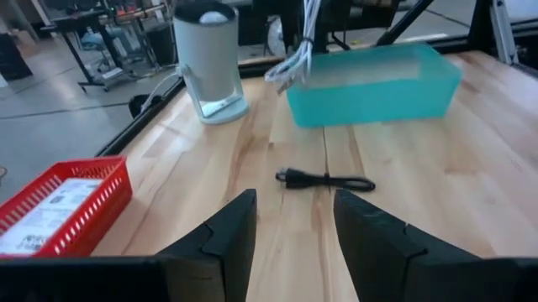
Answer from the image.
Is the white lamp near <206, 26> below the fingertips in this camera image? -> nope
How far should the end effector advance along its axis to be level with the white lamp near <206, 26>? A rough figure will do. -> 15 inches
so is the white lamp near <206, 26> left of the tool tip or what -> yep
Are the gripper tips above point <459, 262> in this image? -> yep
